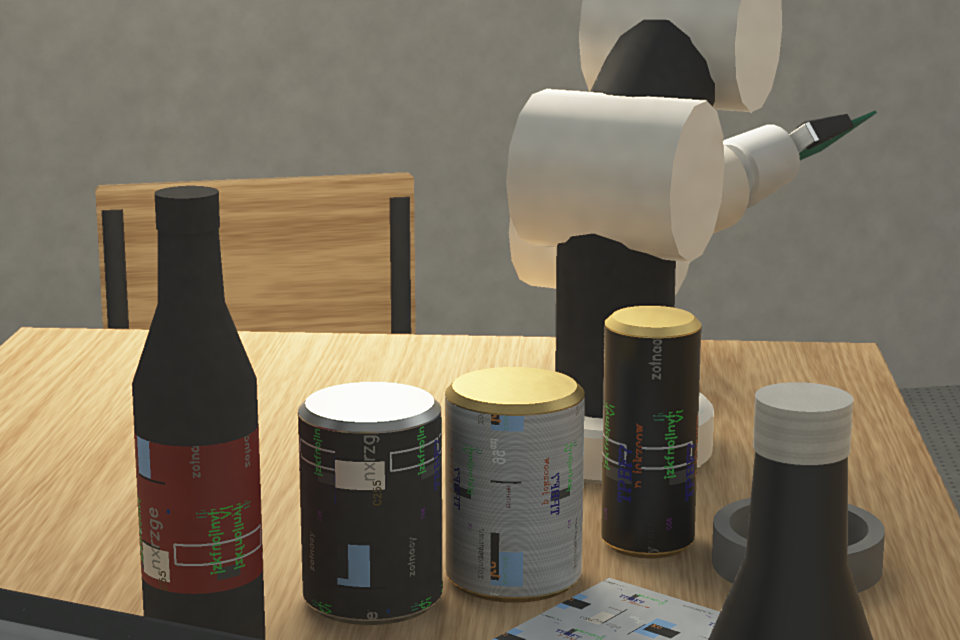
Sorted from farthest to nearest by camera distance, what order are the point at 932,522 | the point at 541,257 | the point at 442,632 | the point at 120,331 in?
1. the point at 120,331
2. the point at 541,257
3. the point at 932,522
4. the point at 442,632

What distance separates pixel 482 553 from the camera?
0.995 m

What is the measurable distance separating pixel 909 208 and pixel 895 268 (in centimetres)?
14.2

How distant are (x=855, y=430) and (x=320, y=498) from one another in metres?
0.457

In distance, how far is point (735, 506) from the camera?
1071 millimetres

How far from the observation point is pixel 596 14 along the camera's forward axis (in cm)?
123.3

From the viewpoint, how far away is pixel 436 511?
3.212 feet

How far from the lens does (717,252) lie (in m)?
4.263

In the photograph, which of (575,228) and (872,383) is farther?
(872,383)

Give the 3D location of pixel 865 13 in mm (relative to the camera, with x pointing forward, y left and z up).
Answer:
(4190, -851, 677)

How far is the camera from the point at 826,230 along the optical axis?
4306 millimetres

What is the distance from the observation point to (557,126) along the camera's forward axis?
1155 millimetres

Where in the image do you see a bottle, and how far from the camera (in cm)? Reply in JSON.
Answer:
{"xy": [197, 435], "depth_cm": 89.4}

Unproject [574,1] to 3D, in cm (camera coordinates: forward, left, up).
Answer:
(404.3, -20.1, 67.8)

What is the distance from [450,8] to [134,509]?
2.962 meters

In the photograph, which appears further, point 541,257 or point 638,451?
point 541,257

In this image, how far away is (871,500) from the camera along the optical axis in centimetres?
114.7

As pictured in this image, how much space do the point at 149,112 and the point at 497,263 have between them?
81.9 centimetres
